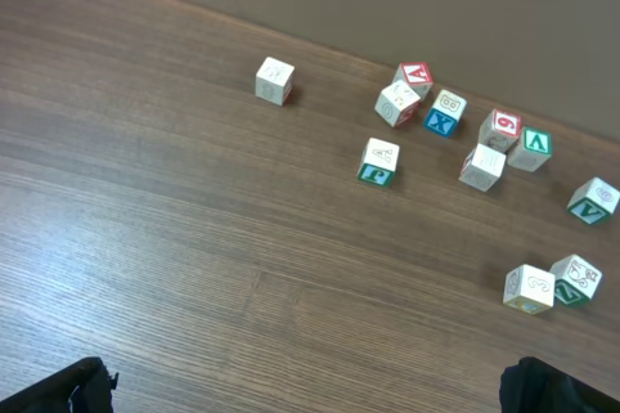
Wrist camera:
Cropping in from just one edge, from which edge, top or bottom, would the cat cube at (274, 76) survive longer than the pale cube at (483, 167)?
Bottom

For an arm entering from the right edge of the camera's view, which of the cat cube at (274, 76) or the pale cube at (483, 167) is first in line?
The pale cube

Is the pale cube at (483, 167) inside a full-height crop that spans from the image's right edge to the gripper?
Yes

